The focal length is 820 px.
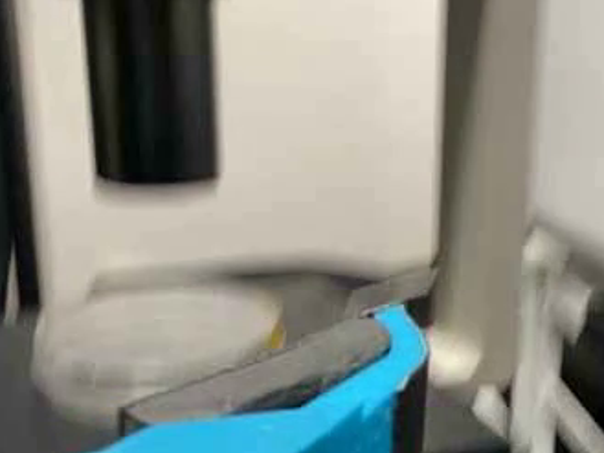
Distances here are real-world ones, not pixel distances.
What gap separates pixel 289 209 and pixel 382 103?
145 mm

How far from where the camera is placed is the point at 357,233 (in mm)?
872

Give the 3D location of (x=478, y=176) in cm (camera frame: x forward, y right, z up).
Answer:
(32.8, 7.0, 2.0)

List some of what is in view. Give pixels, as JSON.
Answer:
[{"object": "black tube", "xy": [151, 66]}]

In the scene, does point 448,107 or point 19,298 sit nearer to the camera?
point 448,107

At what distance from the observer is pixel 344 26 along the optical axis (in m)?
0.807

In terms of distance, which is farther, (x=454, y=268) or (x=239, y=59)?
(x=239, y=59)

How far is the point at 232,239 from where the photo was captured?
856 mm

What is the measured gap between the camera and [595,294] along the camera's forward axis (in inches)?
17.32

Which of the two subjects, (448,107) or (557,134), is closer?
(448,107)

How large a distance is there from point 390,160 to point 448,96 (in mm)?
524

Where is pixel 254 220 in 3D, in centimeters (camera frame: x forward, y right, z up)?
(85.4, -4.9, 0.6)

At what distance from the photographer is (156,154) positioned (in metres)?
0.263

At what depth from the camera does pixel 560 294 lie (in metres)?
0.482

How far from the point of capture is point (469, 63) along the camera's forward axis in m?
0.318

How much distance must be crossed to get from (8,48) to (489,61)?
1.828 feet

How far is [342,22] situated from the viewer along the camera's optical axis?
2.645ft

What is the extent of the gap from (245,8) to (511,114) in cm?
51.9
